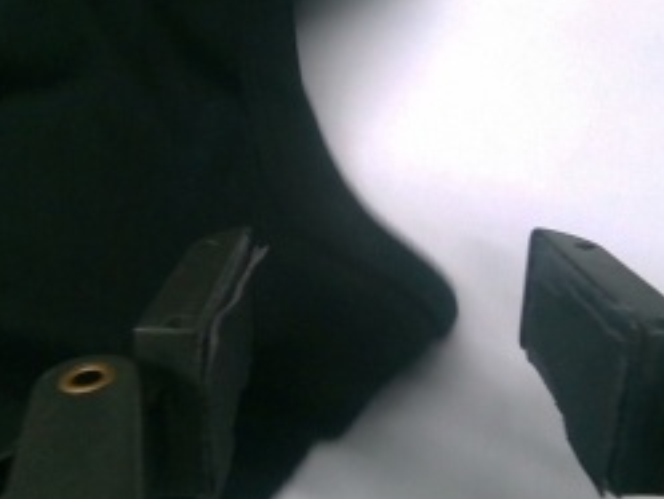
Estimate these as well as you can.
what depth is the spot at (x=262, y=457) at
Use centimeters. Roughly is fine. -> 10 centimetres.
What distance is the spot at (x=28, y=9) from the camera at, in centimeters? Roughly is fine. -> 19 centimetres.
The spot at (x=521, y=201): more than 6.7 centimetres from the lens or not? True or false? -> True.
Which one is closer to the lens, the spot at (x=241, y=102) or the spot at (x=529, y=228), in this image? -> The spot at (x=529, y=228).
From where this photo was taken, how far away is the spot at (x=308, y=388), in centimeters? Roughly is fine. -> 10 centimetres.
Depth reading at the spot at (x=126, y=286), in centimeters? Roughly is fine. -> 14 centimetres.
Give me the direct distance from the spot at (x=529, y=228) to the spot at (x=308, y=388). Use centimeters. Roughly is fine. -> 7 centimetres.
